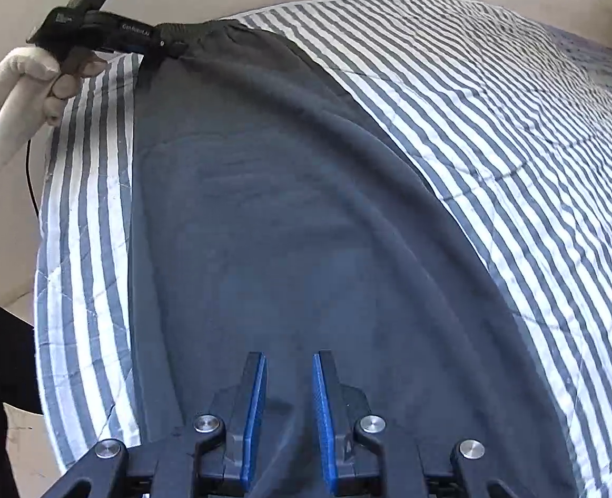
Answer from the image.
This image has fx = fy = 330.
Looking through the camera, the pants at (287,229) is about 0.21 m away.
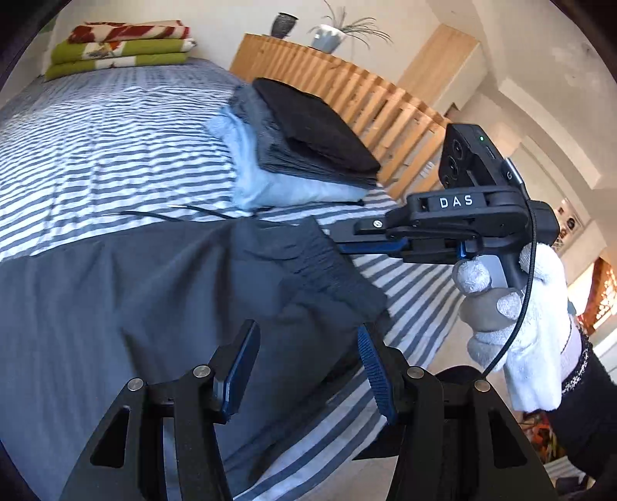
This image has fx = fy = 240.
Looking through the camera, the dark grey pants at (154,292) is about 0.20 m away.
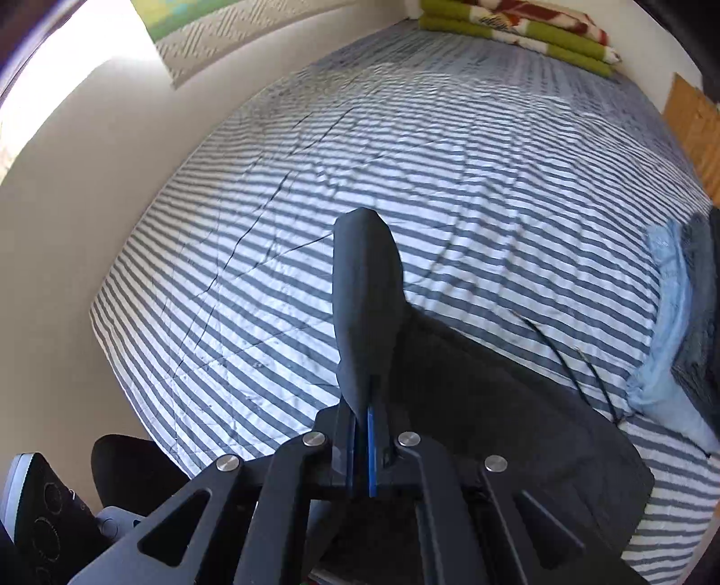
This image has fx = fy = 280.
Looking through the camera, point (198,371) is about 0.32 m away.
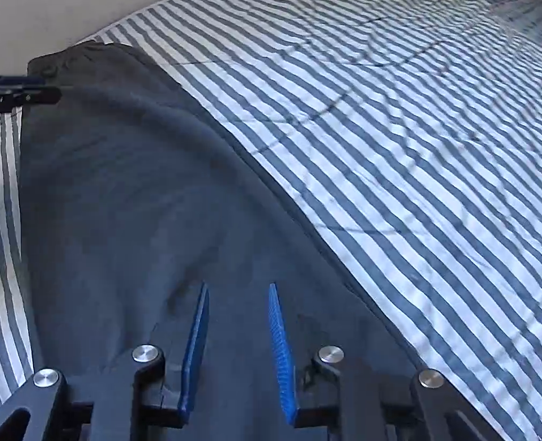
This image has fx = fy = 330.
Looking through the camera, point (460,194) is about 0.26 m away.
